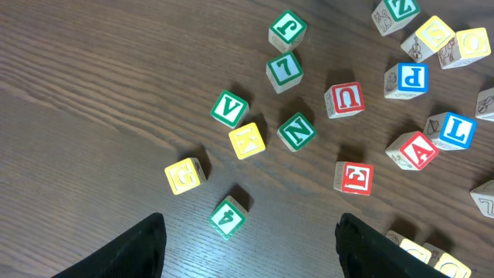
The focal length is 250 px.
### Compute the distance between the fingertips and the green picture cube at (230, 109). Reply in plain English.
About 17.9 cm from the green picture cube at (230, 109).

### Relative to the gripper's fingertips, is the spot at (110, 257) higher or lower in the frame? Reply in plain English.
The spot at (110, 257) is lower in the frame.

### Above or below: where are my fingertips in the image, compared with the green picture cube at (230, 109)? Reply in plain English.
In the image, the fingertips are below the green picture cube at (230, 109).

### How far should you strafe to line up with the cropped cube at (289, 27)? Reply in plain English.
Approximately 4.3 cm to the right.

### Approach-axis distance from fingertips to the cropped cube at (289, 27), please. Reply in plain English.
Approx. 22.0 cm.

